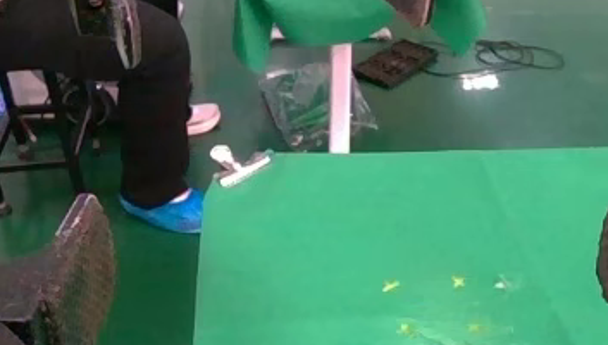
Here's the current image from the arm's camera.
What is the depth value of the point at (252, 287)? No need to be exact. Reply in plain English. The point at (252, 287) has a depth from the camera of 76 centimeters.
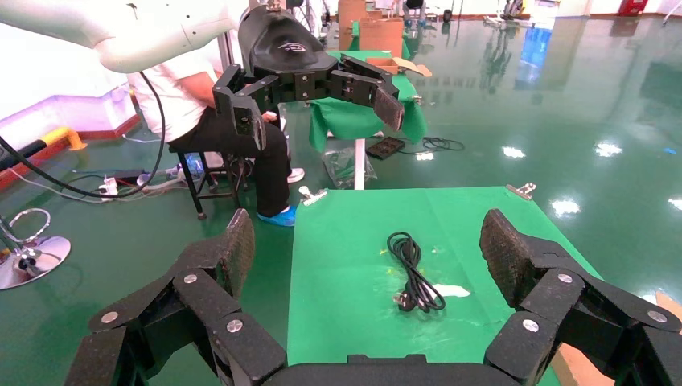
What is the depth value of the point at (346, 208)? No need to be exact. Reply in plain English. The point at (346, 208) has a depth from the camera of 88 centimeters.
